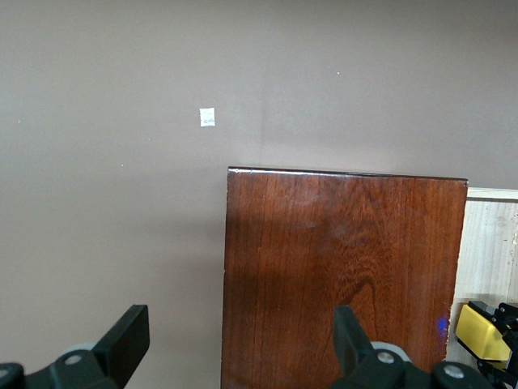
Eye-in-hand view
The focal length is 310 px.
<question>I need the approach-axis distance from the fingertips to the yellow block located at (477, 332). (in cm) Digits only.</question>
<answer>23.1</answer>
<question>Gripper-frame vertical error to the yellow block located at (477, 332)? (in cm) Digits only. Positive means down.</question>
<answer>13.4</answer>
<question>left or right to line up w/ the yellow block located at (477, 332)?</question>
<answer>right</answer>
